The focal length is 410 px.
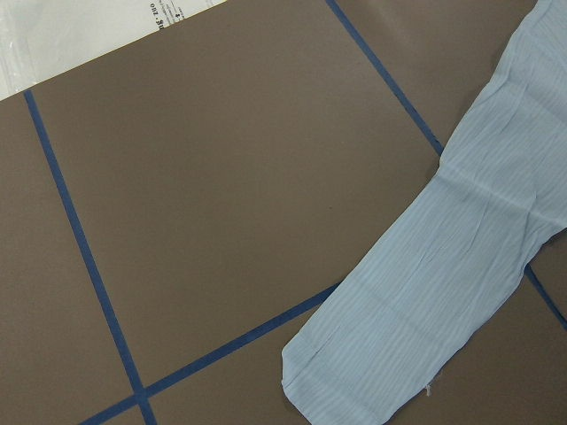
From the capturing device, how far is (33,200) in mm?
471

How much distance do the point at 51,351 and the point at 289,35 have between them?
456 mm

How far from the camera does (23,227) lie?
46.1cm

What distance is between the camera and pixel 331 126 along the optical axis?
0.49 meters

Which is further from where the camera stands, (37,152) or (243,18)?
(243,18)

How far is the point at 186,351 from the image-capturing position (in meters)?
0.41

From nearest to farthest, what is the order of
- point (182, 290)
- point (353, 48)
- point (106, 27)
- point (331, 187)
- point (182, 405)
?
point (182, 405) < point (182, 290) < point (331, 187) < point (353, 48) < point (106, 27)

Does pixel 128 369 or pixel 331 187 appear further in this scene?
pixel 331 187

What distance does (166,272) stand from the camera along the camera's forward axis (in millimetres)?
439

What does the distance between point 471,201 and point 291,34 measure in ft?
0.99

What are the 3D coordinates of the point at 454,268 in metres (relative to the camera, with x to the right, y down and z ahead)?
(0.176, 0.056, 0.427)

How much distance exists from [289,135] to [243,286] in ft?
0.60

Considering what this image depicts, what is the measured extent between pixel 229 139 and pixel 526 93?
1.169 ft

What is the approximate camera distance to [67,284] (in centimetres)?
43.9

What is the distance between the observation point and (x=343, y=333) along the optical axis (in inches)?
16.18

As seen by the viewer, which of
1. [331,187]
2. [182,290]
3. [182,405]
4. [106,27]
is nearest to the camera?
[182,405]

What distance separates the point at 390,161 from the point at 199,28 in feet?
0.99

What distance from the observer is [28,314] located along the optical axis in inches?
16.93

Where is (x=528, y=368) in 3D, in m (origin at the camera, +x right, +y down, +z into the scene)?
(0.236, 0.149, 0.396)

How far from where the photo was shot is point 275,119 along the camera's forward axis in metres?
0.49

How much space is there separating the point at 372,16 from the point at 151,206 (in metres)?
0.37

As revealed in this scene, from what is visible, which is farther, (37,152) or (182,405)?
(37,152)

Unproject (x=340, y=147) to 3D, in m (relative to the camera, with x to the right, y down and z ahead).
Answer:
(0.066, -0.078, 0.477)
